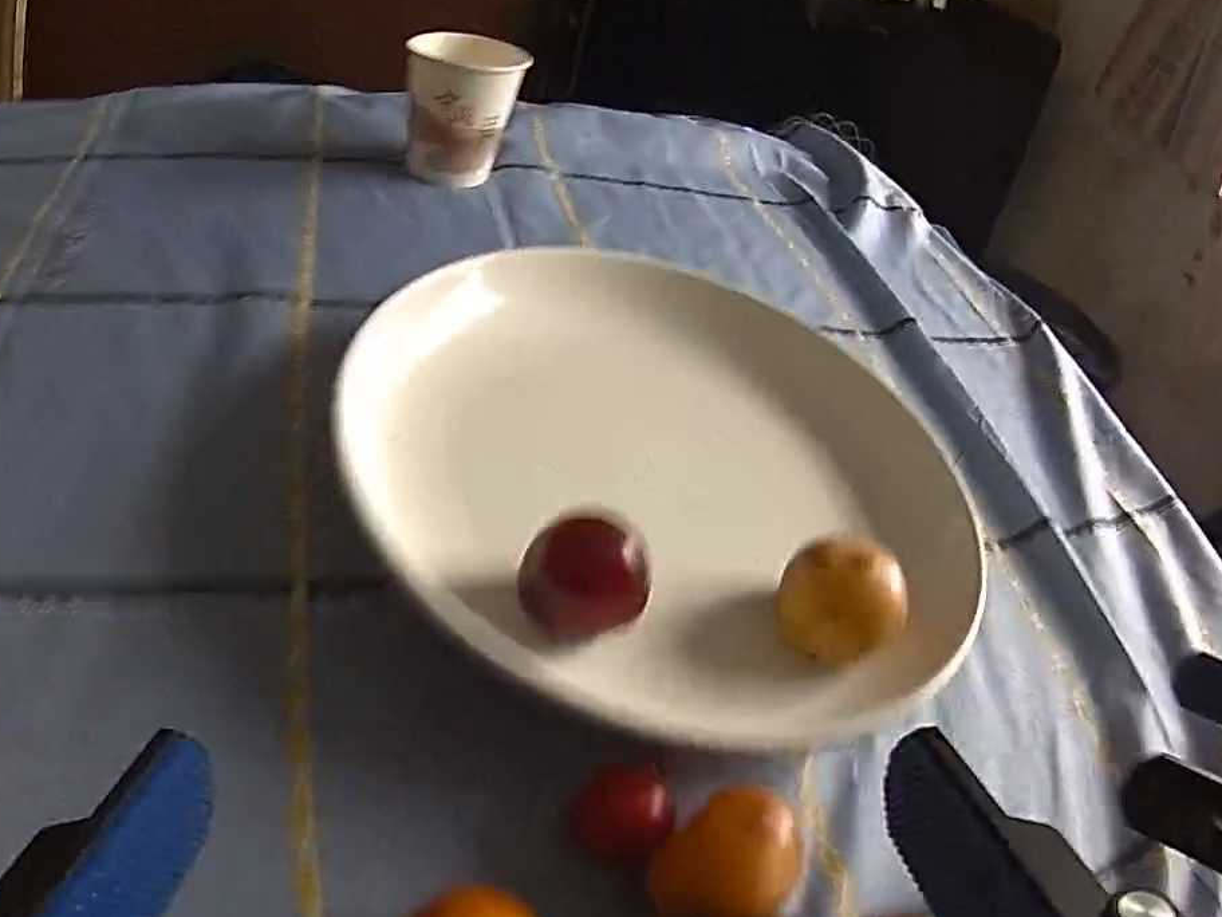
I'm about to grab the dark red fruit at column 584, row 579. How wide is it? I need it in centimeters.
approx. 3.9 centimeters

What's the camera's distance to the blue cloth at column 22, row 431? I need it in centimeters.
approx. 27.1 centimeters

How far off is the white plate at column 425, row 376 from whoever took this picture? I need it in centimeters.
approx. 31.6 centimeters

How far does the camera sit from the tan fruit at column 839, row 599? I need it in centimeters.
approx. 25.7 centimeters

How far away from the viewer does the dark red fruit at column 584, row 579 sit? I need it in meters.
approx. 0.237 meters

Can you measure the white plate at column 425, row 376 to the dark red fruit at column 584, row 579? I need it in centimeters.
approx. 12.1 centimeters

